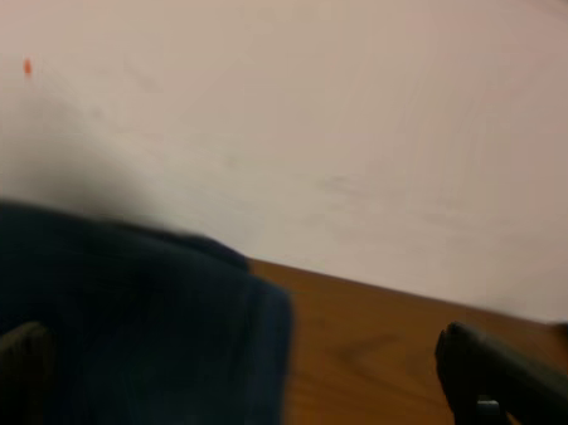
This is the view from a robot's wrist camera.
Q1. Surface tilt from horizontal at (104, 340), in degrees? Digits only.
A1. 15

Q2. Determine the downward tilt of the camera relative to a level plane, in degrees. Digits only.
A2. 42

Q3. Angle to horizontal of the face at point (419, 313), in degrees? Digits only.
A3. 0

